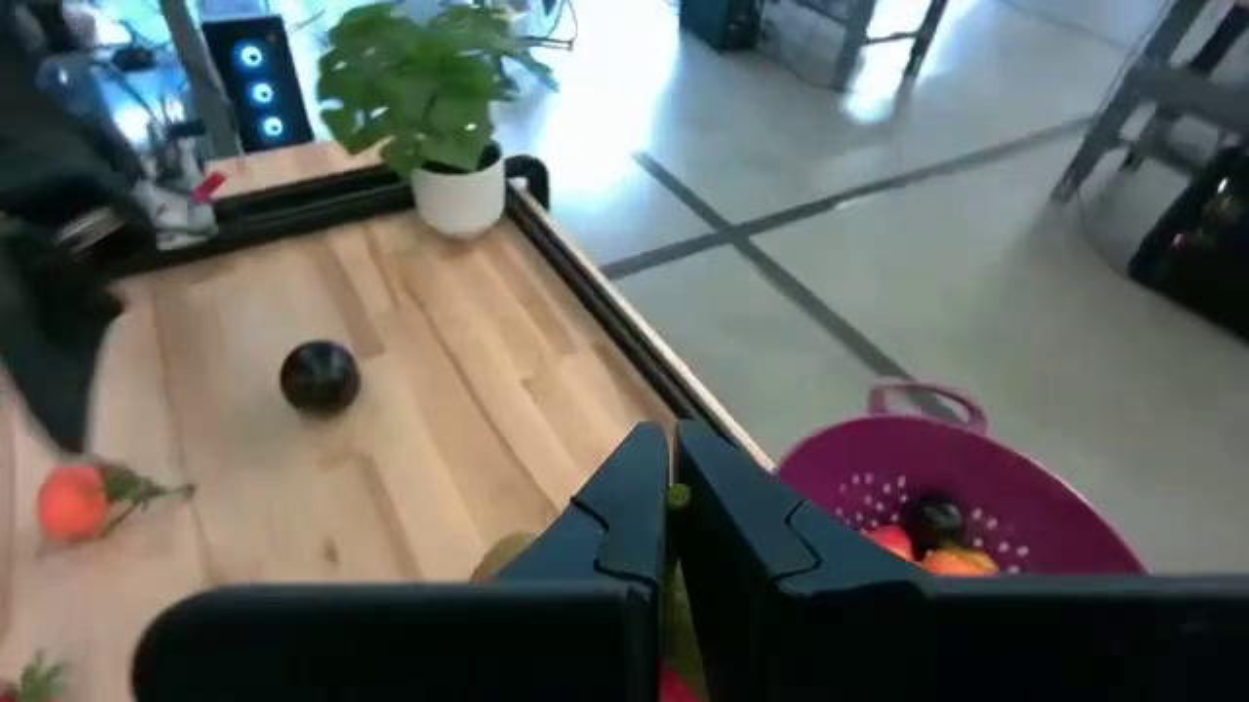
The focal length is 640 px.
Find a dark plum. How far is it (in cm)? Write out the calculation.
Location: (321, 375)
Edge pixels: (320, 340), (320, 416)
Span in the image = 416 - 340 = 76 px
Physical span: about 5.8 cm
Depth = focal length * physical span / span in the image = 640 * 5.8 / 76 = 48.8 cm
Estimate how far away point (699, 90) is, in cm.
302.7
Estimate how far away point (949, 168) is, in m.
2.681
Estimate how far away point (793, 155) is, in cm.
265.8
